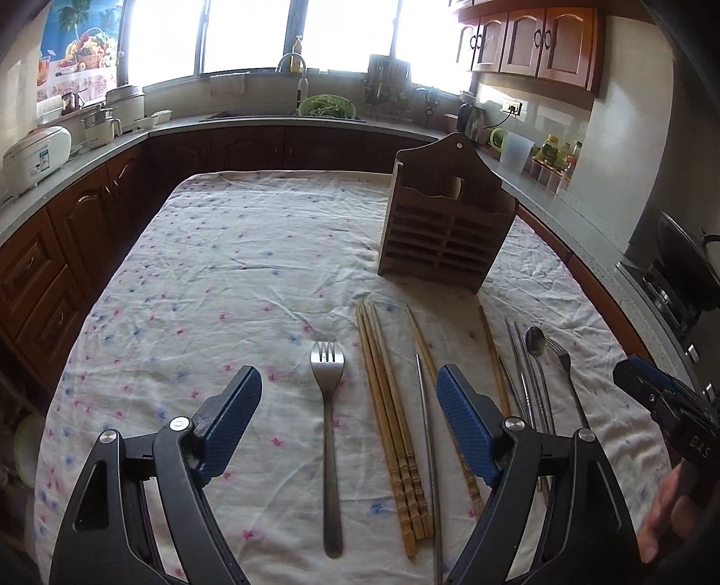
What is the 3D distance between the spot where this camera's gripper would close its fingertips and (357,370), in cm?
11.2

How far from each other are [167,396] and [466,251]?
13.72 inches

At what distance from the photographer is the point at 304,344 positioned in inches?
9.91

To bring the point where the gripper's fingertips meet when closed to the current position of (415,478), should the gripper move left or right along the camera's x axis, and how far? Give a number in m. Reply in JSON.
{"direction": "right", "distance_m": 0.051}

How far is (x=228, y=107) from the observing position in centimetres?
132.9

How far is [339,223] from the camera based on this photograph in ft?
1.408

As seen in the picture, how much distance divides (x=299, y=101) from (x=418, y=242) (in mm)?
1475

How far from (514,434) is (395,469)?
0.452 feet

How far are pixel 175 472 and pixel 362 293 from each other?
0.275 metres

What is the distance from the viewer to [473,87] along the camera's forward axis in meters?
1.470

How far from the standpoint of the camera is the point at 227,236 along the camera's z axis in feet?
1.208

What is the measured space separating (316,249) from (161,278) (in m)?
0.209

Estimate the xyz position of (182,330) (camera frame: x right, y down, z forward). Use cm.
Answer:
(-16.3, 3.5, 23.9)

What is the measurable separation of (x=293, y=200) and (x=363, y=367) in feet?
1.145

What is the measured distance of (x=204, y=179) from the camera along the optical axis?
498 millimetres

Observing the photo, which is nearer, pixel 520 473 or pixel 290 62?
pixel 520 473

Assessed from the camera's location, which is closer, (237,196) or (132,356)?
(132,356)

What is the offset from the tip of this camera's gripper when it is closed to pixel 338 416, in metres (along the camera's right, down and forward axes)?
(-0.006, 0.060, 0.073)

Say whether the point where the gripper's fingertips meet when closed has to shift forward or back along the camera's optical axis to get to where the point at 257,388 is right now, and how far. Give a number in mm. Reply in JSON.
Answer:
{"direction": "back", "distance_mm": 22}

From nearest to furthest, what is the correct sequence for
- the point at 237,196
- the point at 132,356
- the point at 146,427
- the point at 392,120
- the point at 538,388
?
the point at 146,427, the point at 132,356, the point at 538,388, the point at 237,196, the point at 392,120

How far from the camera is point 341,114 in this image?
1221mm

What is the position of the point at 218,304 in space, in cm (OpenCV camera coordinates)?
(-13.4, 1.0, 27.2)

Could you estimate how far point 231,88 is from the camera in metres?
1.248

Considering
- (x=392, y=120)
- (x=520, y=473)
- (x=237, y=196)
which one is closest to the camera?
(x=520, y=473)

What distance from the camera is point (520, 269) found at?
1.348ft

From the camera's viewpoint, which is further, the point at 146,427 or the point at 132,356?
the point at 132,356

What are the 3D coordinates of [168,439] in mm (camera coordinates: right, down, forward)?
(-53, 43, 62)
